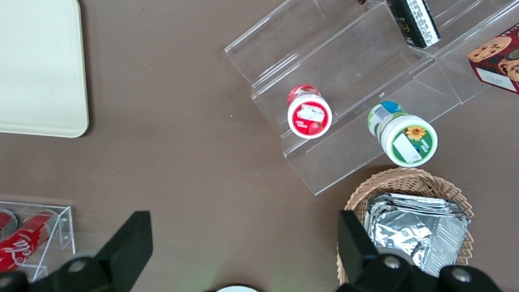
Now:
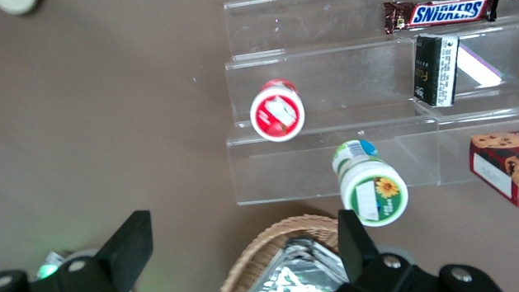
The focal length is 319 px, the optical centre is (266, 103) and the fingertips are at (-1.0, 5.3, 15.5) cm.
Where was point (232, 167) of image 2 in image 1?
[296, 169]
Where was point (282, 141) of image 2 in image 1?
[323, 134]
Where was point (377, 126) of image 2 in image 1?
[391, 84]
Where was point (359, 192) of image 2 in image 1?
[397, 146]
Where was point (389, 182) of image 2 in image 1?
[415, 128]
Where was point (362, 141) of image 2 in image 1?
[384, 103]
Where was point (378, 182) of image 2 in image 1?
[407, 131]
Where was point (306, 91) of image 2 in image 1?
[321, 83]
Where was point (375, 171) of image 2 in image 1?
[401, 125]
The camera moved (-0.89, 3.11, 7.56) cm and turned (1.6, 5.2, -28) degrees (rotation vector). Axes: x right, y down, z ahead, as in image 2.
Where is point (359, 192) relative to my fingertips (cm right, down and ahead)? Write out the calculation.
Match in image 1: (397, 146)
Lens distortion: small
Corrected for the turn = (397, 146) rotated by (-1.6, -5.2, 28) degrees = (330, 202)
Parallax in x = 330 - 359 = -29 px
Pixels from centre = 330 - 266 = 64 px
Depth = (focal length × move right - pixels from centre × move ahead) / parallax = (319 × (-0.89) - 64 × 7.56) / (-29) = (-283.91 - 483.84) / (-29) = -767.75 / (-29) = 26.5 cm
Right of the camera = (x - centre x) × depth / focal length = (359 - 266) × 26.5 / 319 = 7.7 cm
Down from the camera = (y - centre y) × depth / focal length = (192 - 103) × 26.5 / 319 = 7.4 cm
Offset = (right, down, depth) - fingertips = (7.7, 7.4, 26.5) - (-1.0, 5.3, 15.5) = (8.7, 2.1, 11.0) cm
If I closed now, would that point be between the fingertips? no
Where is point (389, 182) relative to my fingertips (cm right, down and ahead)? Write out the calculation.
Match in image 1: (415, 128)
Lens distortion: small
Corrected for the turn = (415, 128) rotated by (-1.6, -5.2, 28) degrees = (353, 194)
Parallax in x = 353 - 389 = -36 px
Pixels from centre = 353 - 266 = 87 px
Depth = (focal length × move right - pixels from centre × move ahead) / parallax = (319 × (-0.89) - 87 × 7.56) / (-36) = (-283.91 - 657.72) / (-36) = -941.63 / (-36) = 26.2 cm
Right of the camera = (x - centre x) × depth / focal length = (389 - 266) × 26.2 / 319 = 10.1 cm
Down from the camera = (y - centre y) × depth / focal length = (182 - 103) × 26.2 / 319 = 6.5 cm
Offset = (right, down, depth) - fingertips = (10.1, 6.5, 26.2) - (-1.0, 5.3, 15.5) = (11.1, 1.2, 10.7) cm
If I closed now, would that point be between the fingertips? no
